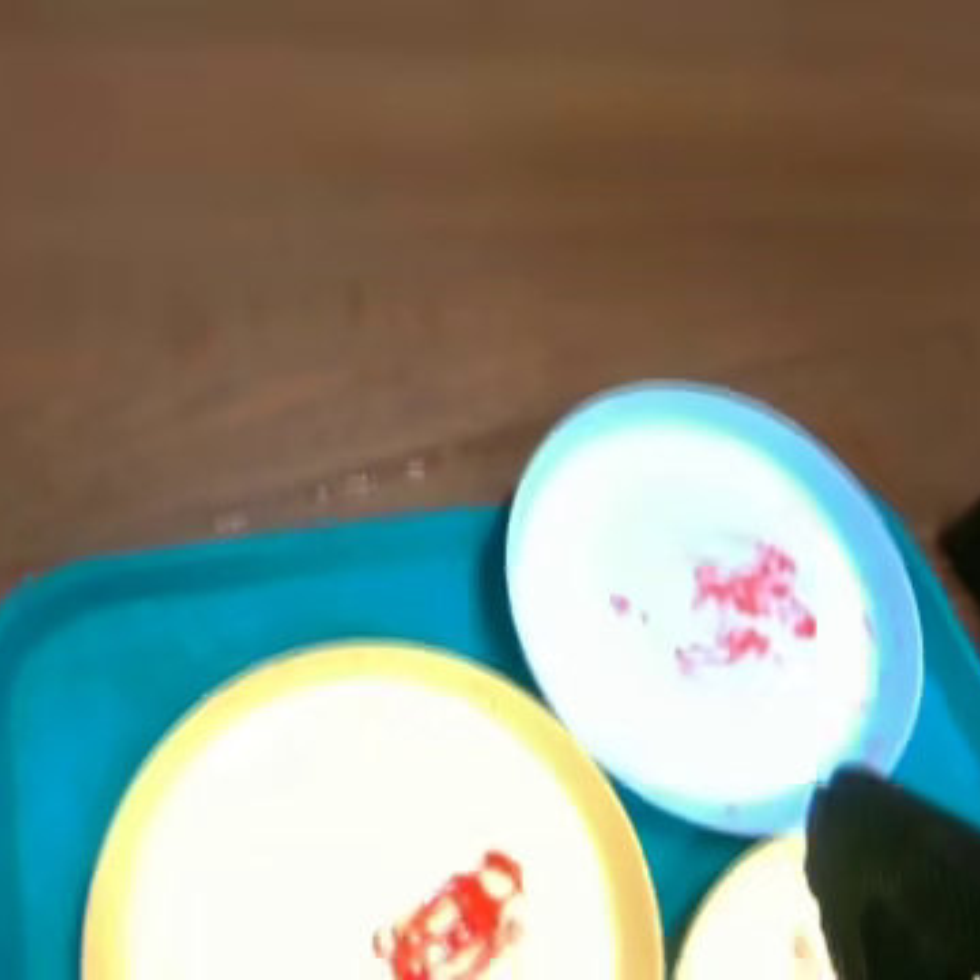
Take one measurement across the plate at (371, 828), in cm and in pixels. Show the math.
Actual size ≈ 17.5 cm
Edge pixels: (118, 811), (622, 811)
Size in the image = 622 − 118 = 504 px
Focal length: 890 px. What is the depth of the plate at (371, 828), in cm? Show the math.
Depth = focal length × actual size / size in the image = 890 × 17.5 / 504 = 30.9 cm
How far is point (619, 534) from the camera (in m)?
0.38
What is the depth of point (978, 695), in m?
0.38
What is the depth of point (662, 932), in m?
0.32
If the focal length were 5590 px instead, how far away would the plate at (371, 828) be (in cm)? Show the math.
Depth = focal length × actual size / size in the image = 5590 × 17.5 / 504 = 194.1 cm
